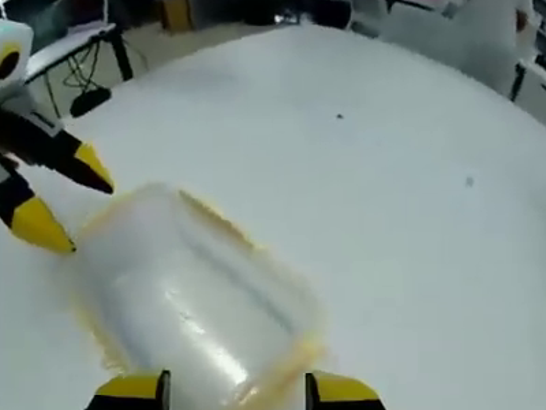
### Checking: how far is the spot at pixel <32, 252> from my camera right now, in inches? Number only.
10.0

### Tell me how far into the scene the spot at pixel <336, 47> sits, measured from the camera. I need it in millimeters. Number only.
694

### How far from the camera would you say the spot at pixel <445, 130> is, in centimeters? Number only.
40.5

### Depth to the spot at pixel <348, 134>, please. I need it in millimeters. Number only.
377

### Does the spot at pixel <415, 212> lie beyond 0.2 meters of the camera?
Yes

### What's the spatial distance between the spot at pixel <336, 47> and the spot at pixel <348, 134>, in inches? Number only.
18.4

